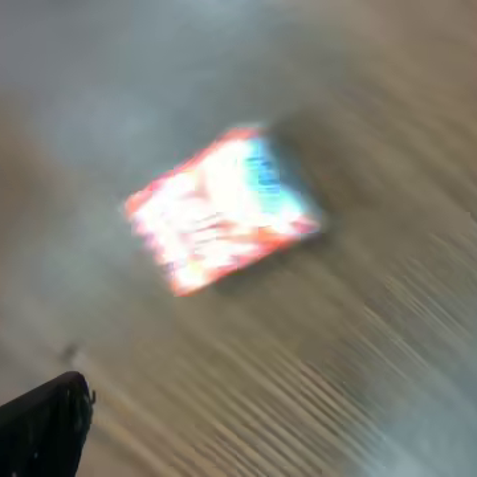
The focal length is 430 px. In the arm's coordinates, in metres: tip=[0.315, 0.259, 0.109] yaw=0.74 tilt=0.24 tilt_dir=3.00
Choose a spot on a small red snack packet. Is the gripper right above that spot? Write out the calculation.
Small red snack packet: at (225, 211)
Where the gripper would land: (334, 250)
Gap right in the image ≈ -0.043 m
Gap up in the image ≈ 0.024 m
Image right, in the arm's axes = (cos(yaw), sin(yaw)) = (cos(0.74), sin(0.74)) = (0.738, 0.674)
Image up, in the arm's axes = (-sin(yaw), cos(yaw)) = (-0.674, 0.738)
Move = gap right × image right + gap up × image up = -0.043 × (0.738, 0.674) + 0.024 × (-0.674, 0.738) = (-0.048, -0.011) m
Goal = tip + move = (0.315, 0.259) + (-0.048, -0.011) = (0.267, 0.248) m
Length of the move = √((-0.048)² + (-0.011)²) = 0.049 m
Lined up (within 0.02 m)? 0.049 ≥ 0.02, so no
